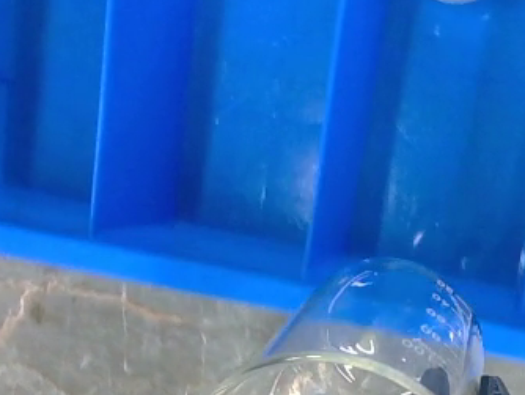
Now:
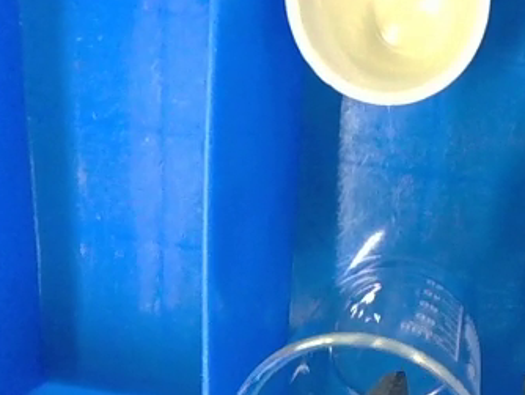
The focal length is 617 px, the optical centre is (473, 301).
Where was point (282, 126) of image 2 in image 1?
[374, 26]
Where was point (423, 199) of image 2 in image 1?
[461, 92]
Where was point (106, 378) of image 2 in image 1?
[220, 220]
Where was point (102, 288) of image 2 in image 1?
[228, 151]
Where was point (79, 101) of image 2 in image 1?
[233, 16]
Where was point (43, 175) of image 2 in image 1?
[199, 67]
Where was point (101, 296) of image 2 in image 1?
[226, 157]
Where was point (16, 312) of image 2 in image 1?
[169, 159]
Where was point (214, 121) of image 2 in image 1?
out of view
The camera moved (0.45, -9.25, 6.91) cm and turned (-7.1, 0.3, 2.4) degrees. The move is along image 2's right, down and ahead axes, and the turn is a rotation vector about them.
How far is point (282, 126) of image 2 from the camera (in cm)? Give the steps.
Match in image 1: (374, 26)
Lens distortion: small
Without the rotation = (374, 26) rotated by (7.1, -0.3, -2.4) degrees = (350, -67)
Parallax in y = -67 - 126 = -193 px
Pixels from centre = -67 - 301 = -368 px
Depth = (focal length * move down - pixels from centre * move ahead) / parallax = (617 * (-9.25) - (-368) * 6.91) / (-193) = (-5707.25 - (-2542.88)) / (-193) = -3164.37 / (-193) = 16.4 cm
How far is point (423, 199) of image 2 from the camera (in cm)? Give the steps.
Match in image 1: (461, 92)
Lens distortion: small
Without the rotation = (461, 92) rotated by (7.1, -0.3, -2.4) degrees = (446, 3)
Parallax in y = 3 - 199 = -196 px
Pixels from centre = 3 - 301 = -298 px
Depth = (focal length * move down - pixels from centre * move ahead) / parallax = (617 * (-9.25) - (-298) * 6.91) / (-196) = (-5707.25 - (-2059.18)) / (-196) = -3648.07 / (-196) = 18.6 cm
